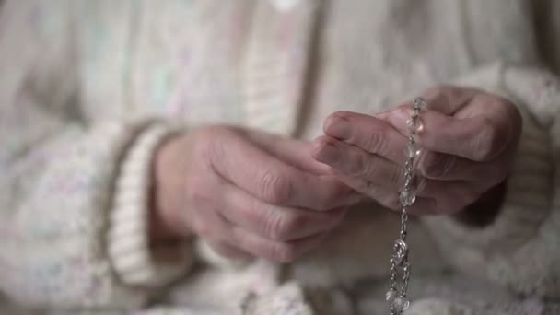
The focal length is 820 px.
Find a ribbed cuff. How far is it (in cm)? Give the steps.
Location: (136, 220)
Opposite edges: (138, 135), (145, 285)
Span in the image = √((145 − 138)² + (285 − 135)²) = 150 px
True span ≈ 9.0 cm
Depth = focal length × true span ÷ span in the image = 820 × 9.0 ÷ 150 = 49.2 cm
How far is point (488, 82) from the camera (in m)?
0.478
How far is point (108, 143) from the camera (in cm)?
51.1
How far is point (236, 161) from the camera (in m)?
0.428
